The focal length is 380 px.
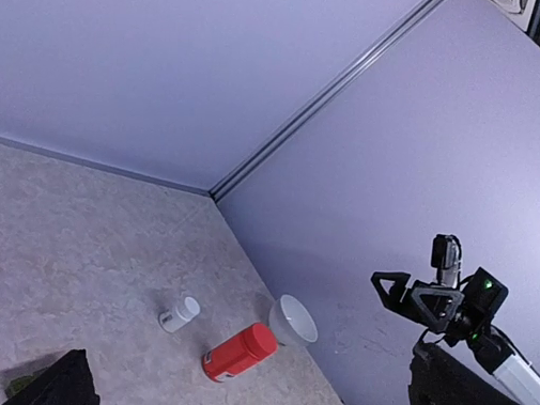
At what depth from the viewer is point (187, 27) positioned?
55.7 cm

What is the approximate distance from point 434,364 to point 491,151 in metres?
0.863

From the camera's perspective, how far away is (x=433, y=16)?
871 mm

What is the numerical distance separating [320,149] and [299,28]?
0.342 meters

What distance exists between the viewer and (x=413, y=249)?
84.1 cm

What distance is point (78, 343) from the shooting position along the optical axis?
1.246ft

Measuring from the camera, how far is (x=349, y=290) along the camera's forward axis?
0.892 metres

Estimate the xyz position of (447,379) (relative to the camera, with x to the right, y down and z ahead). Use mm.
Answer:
(43, 43, 78)

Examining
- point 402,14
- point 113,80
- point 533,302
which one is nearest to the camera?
point 113,80

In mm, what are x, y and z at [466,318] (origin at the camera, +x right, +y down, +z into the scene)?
(326, 194, 549)

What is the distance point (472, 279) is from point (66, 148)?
0.740m

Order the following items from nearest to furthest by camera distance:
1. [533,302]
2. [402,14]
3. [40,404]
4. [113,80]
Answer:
1. [40,404]
2. [113,80]
3. [533,302]
4. [402,14]

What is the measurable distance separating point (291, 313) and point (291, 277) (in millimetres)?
171

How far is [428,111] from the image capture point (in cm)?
86.0

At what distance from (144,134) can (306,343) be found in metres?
0.524

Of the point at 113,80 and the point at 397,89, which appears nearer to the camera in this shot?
the point at 113,80

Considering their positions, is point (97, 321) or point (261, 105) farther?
point (261, 105)

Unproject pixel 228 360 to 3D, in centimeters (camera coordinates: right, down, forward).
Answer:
(-5.7, 22.7, 50.7)

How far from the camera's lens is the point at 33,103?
0.489 m

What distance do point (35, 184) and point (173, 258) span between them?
0.280m

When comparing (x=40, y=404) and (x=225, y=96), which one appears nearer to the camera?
(x=40, y=404)

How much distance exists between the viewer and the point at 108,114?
607 millimetres

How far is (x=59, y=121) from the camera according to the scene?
0.548m
